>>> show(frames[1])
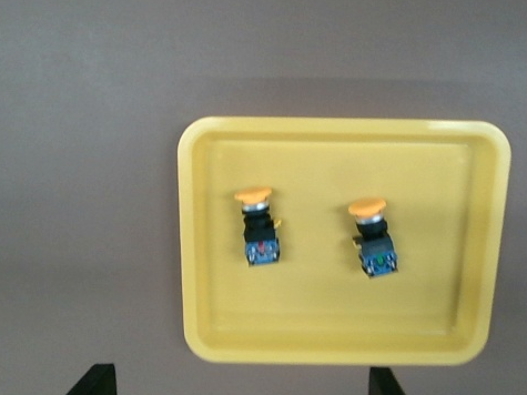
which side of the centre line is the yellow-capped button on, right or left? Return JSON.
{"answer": "right"}
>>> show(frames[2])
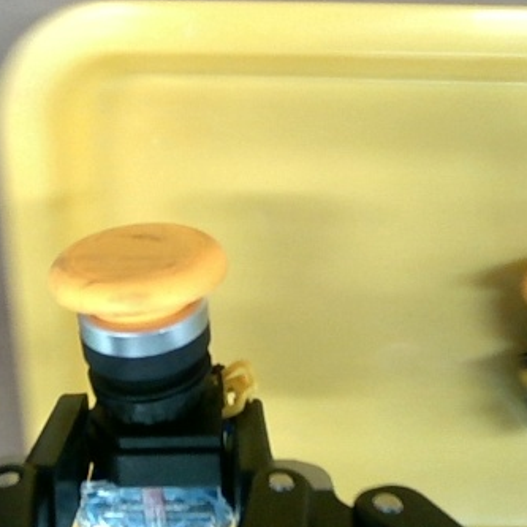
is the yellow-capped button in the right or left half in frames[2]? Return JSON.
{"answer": "left"}
